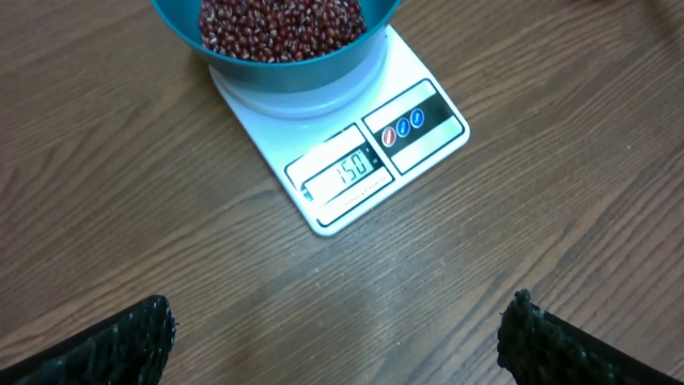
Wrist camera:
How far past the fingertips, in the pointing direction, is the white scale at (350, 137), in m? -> 0.192 m
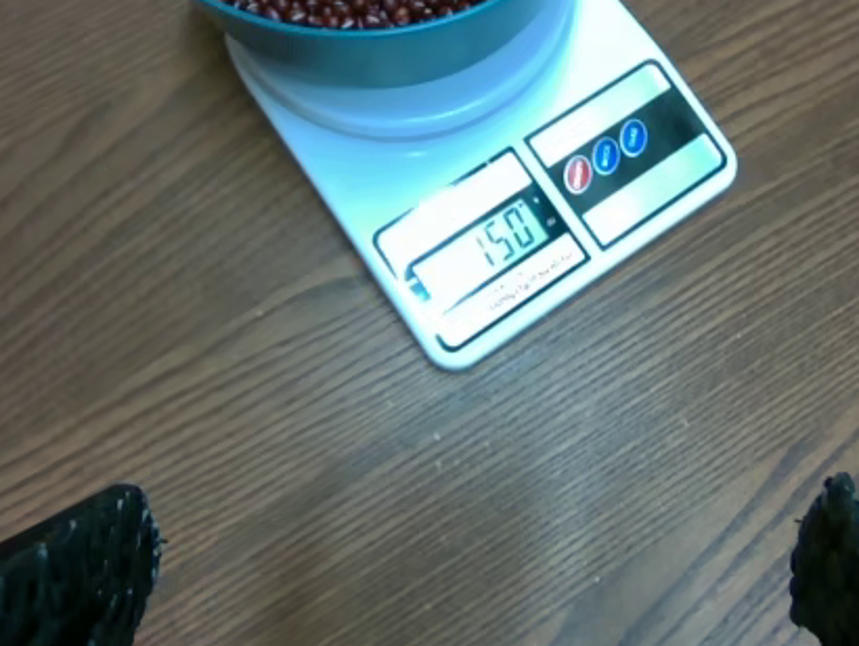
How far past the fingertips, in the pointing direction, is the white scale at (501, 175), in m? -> 0.192 m
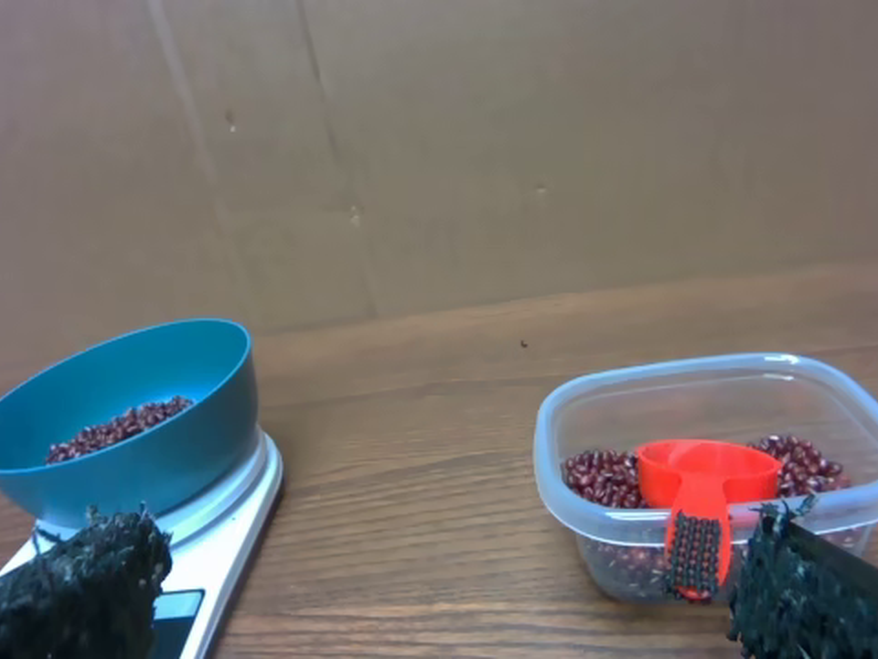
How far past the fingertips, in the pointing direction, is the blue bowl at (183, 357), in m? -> 0.320 m
